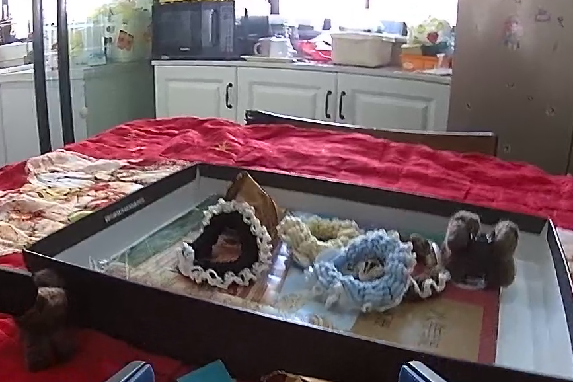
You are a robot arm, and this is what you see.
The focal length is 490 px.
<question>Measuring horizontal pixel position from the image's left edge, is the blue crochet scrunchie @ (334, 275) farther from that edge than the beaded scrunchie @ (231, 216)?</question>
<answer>yes</answer>
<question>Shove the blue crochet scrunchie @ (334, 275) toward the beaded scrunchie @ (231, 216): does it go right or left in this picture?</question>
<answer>left</answer>
